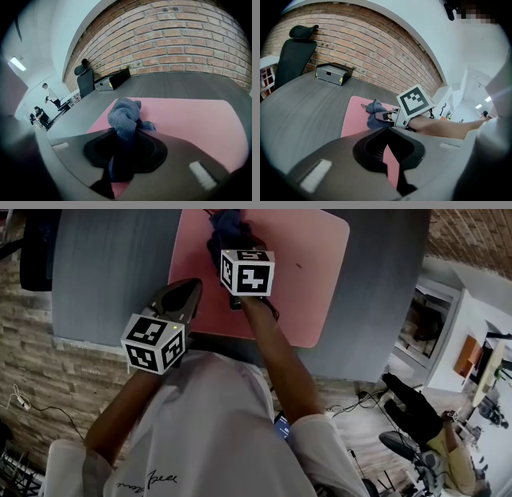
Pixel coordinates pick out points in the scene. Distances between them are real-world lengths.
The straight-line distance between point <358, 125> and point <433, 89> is 138.7 centimetres.
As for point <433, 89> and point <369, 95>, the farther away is point <433, 89>.
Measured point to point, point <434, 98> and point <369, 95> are 138.7 centimetres apart.
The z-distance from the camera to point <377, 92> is 51.0 centimetres.
